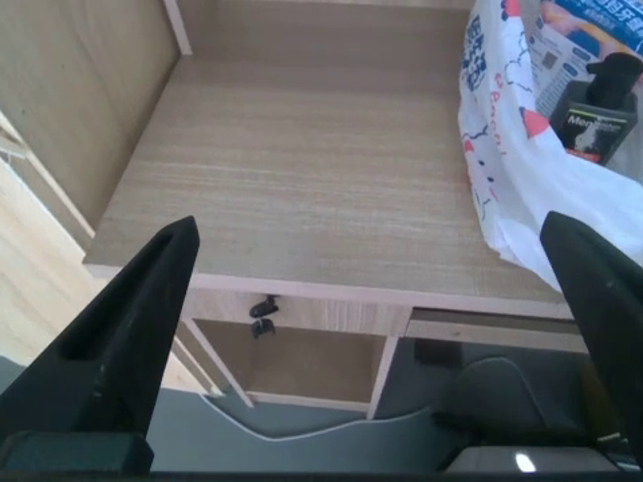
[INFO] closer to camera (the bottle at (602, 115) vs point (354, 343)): The bottle at (602, 115).
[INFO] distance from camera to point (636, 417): 9 centimeters.
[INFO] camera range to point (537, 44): 45 centimeters.
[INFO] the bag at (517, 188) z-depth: 38 centimeters.
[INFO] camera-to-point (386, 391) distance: 102 centimeters.
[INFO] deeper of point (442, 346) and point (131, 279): Point (442, 346).
